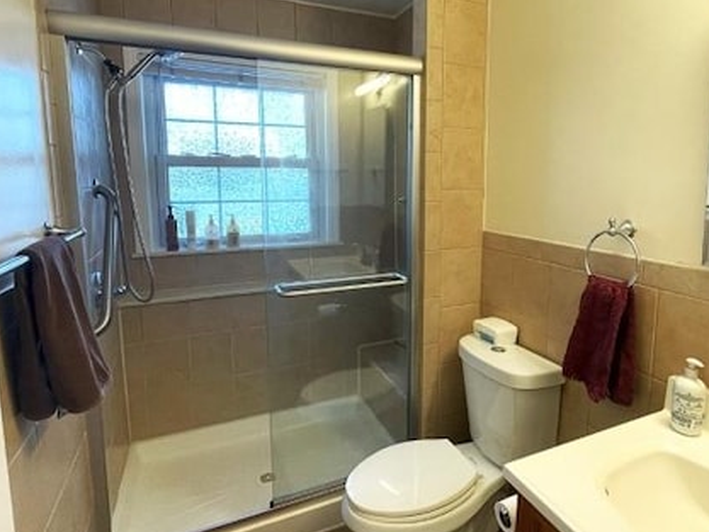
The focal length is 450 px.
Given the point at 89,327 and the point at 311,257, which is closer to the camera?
the point at 89,327

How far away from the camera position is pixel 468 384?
5.64 ft

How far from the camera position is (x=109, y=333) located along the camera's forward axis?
2.19m

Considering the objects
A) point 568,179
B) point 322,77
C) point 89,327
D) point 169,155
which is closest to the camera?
point 89,327

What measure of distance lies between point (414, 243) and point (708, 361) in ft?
3.50

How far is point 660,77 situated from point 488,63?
75cm

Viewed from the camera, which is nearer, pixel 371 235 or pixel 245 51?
pixel 245 51

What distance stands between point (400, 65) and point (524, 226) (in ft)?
2.55

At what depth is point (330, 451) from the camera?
2.11m

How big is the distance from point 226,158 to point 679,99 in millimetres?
2077

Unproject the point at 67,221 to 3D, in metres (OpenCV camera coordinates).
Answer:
(-0.82, -0.14, 1.39)

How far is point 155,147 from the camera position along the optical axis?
2345mm

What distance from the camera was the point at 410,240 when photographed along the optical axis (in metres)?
1.86

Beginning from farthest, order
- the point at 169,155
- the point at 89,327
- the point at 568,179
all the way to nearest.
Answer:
1. the point at 169,155
2. the point at 568,179
3. the point at 89,327

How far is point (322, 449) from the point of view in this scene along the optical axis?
2105mm

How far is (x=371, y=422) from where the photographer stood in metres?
2.19

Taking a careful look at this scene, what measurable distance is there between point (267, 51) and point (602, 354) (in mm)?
1437

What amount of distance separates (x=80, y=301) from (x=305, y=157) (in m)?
1.01

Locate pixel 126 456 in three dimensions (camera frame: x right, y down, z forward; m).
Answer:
(-1.06, 0.89, 2.34)

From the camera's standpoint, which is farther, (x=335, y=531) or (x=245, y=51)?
(x=335, y=531)

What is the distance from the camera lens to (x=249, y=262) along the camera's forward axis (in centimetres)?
251

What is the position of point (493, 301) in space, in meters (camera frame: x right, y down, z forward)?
(0.59, 0.14, 1.82)

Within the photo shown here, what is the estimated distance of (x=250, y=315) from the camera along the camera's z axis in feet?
8.18
